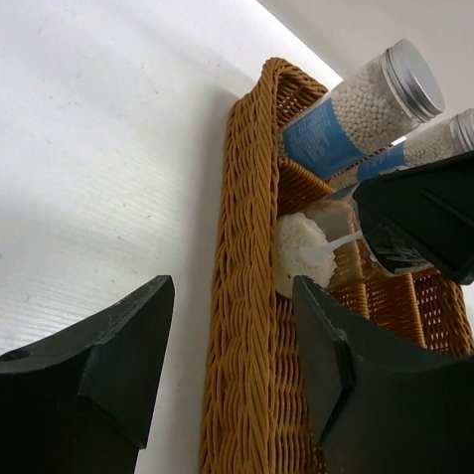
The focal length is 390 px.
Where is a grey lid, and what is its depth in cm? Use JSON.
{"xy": [411, 79], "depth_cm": 24.8}
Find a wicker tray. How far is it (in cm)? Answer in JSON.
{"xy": [254, 429], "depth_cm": 19.4}
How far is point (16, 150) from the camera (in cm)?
22.0
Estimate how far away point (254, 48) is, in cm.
44.5
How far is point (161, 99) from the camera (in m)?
0.313
